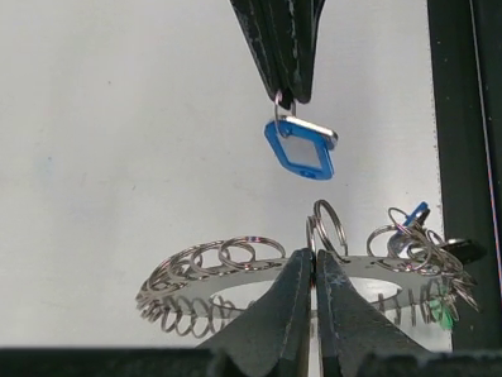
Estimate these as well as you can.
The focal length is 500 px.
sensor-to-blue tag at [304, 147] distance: 6.9 in
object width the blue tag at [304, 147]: 1.0 in
